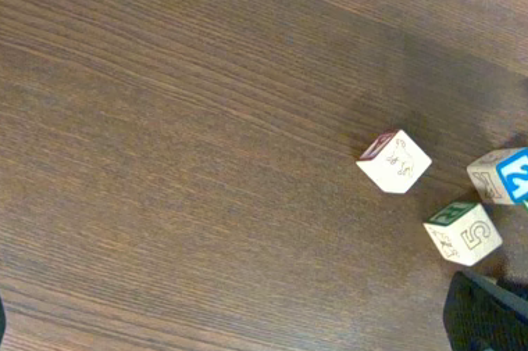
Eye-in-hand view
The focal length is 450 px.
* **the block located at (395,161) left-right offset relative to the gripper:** 11 cm to the right
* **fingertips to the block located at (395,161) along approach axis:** 19 cm
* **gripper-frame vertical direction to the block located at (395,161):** down
